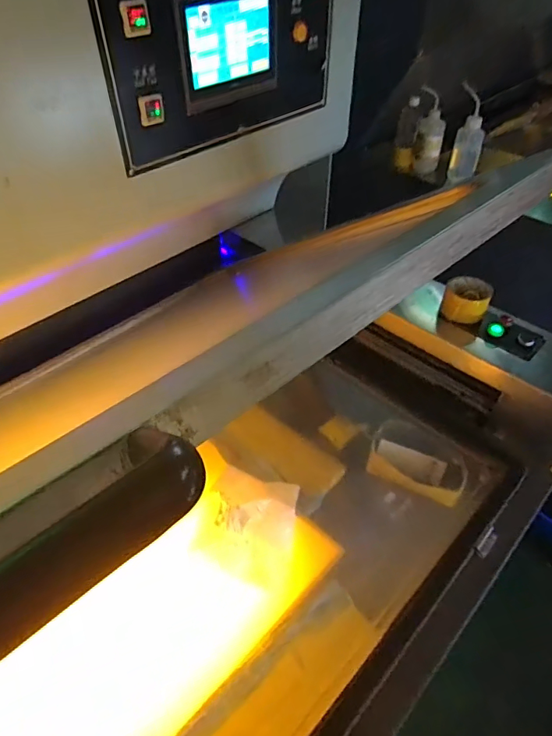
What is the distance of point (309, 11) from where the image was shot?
2.353 feet

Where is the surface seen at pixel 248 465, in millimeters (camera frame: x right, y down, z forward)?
(-58, 207, 991)

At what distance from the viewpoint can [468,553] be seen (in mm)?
683

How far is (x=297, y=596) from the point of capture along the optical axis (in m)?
0.799

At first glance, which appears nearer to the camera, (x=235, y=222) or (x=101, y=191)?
(x=101, y=191)

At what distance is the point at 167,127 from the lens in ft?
2.123

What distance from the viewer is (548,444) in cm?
78.9

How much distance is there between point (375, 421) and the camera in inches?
40.42

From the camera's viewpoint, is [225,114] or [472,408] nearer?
[225,114]

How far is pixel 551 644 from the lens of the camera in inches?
57.27

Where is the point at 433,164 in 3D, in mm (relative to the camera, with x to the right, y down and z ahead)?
(433, -556, 1286)

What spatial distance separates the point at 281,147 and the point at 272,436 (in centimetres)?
58.4

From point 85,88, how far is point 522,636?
184.1 centimetres

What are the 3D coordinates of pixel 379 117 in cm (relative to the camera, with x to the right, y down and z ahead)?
(30.1, -73.0, 136.7)

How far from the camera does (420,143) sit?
50.70 inches

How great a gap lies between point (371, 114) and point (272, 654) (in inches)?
55.04

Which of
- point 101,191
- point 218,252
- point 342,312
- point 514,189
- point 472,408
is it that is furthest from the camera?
point 218,252

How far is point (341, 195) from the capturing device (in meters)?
1.500

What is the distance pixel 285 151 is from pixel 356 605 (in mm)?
850

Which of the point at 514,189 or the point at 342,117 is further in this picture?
the point at 342,117

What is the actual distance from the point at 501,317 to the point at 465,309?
0.215ft

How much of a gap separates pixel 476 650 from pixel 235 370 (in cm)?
169.8

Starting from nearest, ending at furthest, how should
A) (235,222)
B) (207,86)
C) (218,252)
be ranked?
1. (207,86)
2. (235,222)
3. (218,252)
